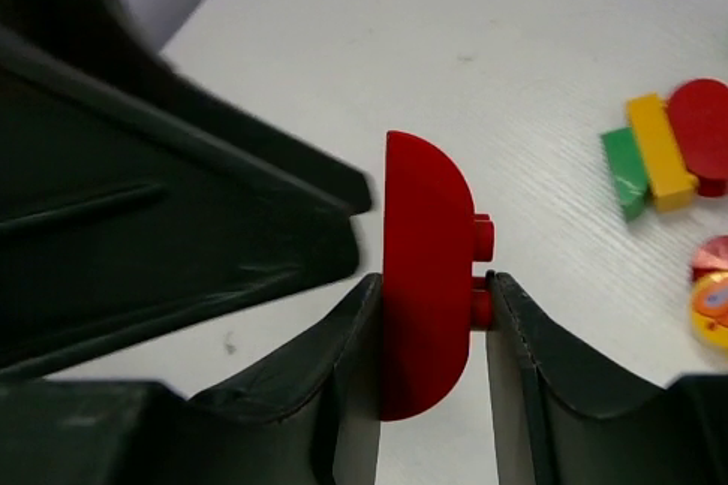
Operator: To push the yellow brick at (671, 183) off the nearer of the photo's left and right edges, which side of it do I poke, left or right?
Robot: left
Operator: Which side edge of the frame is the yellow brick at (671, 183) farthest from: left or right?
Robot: left
